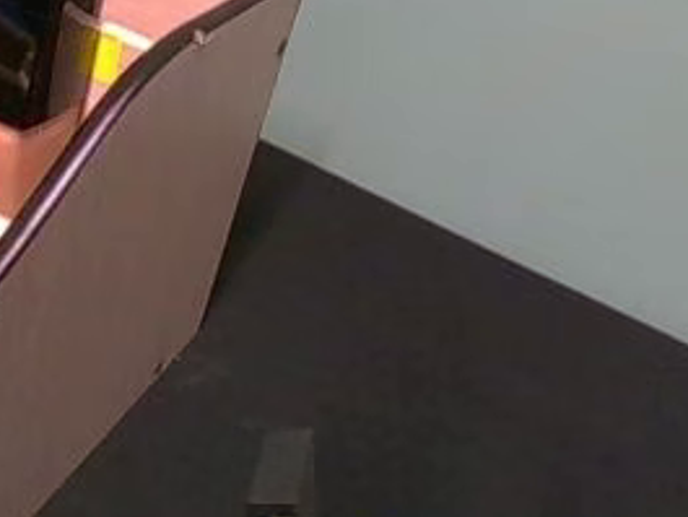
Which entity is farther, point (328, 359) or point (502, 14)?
point (502, 14)

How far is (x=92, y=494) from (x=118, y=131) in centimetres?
12.4

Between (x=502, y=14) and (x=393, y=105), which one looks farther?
(x=393, y=105)

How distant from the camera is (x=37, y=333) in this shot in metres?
0.23

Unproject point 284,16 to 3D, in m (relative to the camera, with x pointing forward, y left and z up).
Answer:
(0.289, 0.017, 0.069)

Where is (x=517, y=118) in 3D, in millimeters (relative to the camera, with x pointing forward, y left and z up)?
(452, -78, 63)

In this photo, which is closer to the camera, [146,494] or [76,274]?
[76,274]

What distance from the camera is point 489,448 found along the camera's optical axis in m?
0.36

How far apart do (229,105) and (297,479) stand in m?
0.15

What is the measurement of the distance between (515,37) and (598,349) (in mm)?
138

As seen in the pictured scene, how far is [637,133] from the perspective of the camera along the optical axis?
0.43 m

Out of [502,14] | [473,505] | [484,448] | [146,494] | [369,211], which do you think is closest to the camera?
[146,494]

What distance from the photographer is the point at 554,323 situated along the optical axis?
1.412ft

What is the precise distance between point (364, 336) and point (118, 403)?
10.4 cm

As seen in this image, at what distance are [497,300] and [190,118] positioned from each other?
209 millimetres

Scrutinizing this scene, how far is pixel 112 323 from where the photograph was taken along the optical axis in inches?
10.90

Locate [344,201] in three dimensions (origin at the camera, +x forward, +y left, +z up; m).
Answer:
(0.464, -0.001, 0.026)

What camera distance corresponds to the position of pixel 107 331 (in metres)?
0.28

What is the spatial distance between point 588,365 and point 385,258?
9.5cm

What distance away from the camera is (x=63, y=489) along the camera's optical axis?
0.30m

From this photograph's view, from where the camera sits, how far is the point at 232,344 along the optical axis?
366 millimetres

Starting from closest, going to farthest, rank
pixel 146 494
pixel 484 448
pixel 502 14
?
pixel 146 494 → pixel 484 448 → pixel 502 14

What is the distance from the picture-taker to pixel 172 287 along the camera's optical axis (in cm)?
31.2
